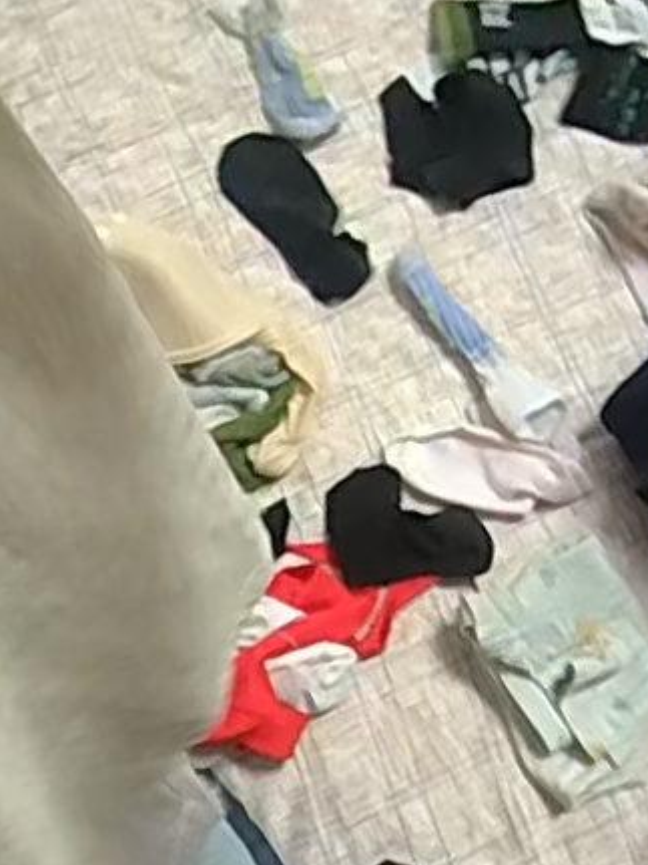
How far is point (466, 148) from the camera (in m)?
0.97
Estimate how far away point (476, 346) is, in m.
0.91
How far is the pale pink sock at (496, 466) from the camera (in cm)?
90.1
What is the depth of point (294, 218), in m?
0.98
